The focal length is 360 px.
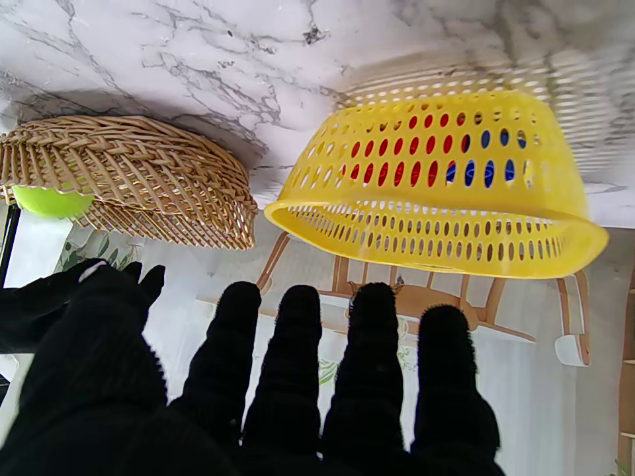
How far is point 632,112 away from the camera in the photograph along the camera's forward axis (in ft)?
0.620

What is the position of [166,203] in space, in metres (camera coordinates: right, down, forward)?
(-0.111, -0.026, 0.255)

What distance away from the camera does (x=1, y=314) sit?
0.819 feet

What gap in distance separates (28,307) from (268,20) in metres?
0.265

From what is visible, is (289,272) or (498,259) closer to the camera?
(498,259)

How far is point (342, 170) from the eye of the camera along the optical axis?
180mm

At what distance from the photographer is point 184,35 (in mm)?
175

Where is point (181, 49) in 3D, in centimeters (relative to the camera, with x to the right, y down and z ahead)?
(-7.1, -9.9, 18.5)

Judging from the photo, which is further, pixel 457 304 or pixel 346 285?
pixel 346 285

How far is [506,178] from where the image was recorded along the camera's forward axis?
15.3cm

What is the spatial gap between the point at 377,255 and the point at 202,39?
0.676 ft

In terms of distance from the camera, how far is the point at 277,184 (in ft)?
1.242

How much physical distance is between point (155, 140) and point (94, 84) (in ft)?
0.169

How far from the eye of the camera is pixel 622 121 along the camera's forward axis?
0.646 feet

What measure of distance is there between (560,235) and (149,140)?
0.274 m

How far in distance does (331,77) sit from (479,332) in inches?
22.66

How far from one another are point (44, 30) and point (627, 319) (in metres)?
0.837

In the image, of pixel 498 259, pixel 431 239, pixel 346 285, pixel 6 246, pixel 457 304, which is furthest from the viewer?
pixel 6 246

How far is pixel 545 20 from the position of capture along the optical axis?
0.144 m

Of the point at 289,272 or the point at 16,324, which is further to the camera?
the point at 289,272

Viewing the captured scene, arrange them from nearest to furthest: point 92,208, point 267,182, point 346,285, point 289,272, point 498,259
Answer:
point 498,259, point 267,182, point 92,208, point 346,285, point 289,272

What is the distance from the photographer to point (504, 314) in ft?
2.153

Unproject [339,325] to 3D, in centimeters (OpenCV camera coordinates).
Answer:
(3.9, 16.4, 67.9)
